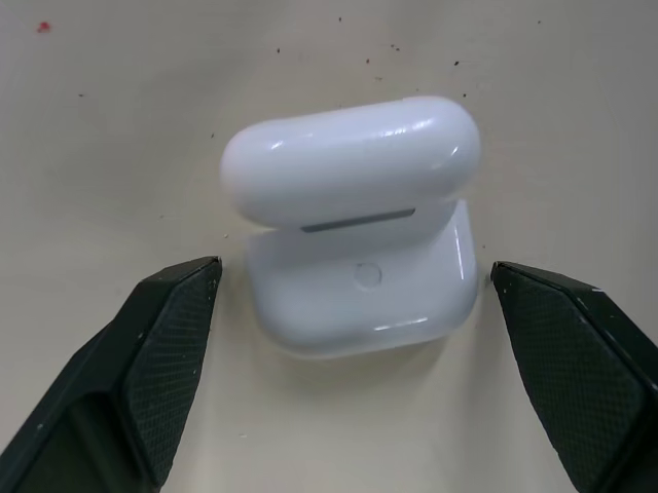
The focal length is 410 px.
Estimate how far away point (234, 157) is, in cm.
7.6
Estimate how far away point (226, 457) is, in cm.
11.2
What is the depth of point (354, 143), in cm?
7.3
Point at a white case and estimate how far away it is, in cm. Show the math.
Position in the image: (355, 227)
Edges: (342, 109), (381, 349)
Size in the image = √((381 − 342)² + (349 − 109)²) = 243 px
Real size ≈ 5.3 cm
Distance = focal length × real size / size in the image = 410 × 5.3 / 243 = 8.9 cm
